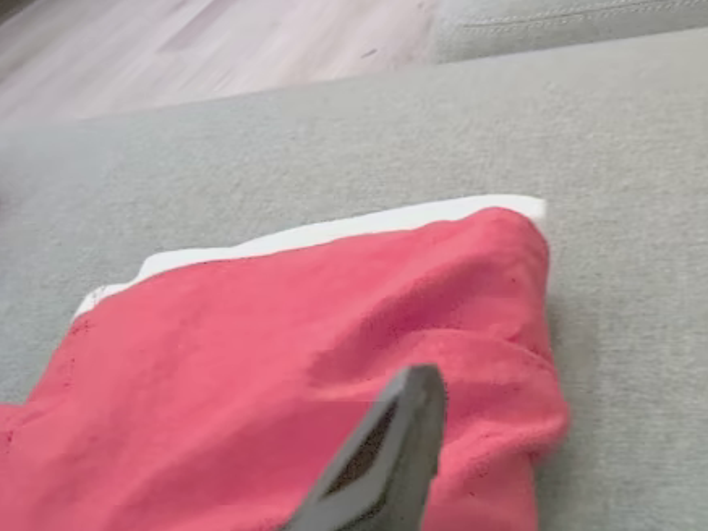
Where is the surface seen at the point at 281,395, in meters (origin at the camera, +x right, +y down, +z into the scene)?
(-0.017, 0.033, 0.212)

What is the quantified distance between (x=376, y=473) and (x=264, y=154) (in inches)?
14.84

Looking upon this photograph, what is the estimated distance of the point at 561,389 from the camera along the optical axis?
0.244 metres

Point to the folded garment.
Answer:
(253,407)

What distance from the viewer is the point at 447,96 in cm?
44.3

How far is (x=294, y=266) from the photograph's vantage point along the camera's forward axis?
0.264 metres

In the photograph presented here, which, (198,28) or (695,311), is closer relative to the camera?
(695,311)

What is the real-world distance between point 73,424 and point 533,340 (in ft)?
0.421

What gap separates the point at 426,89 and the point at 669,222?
21.2cm

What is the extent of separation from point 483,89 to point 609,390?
23.9 cm

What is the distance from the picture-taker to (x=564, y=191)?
32.0 centimetres

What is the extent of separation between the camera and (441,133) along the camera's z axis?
0.404 meters

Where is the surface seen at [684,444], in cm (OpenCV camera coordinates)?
(9.2, 5.1, 21.1)

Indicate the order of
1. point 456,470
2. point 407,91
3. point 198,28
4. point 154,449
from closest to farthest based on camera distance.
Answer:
point 456,470
point 154,449
point 407,91
point 198,28

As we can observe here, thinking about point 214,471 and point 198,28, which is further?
point 198,28

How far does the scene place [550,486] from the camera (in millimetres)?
222

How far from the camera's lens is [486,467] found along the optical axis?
0.632 feet

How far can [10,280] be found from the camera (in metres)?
0.444
